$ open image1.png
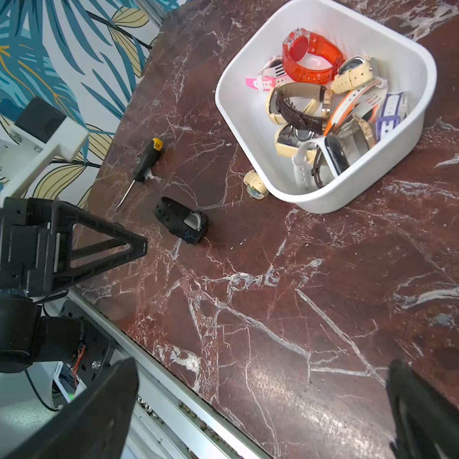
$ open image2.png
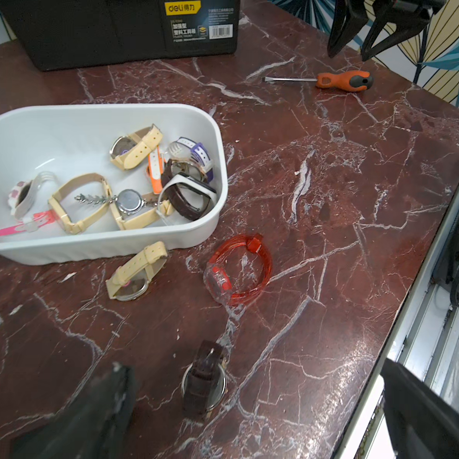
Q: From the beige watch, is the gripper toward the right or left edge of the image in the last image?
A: right
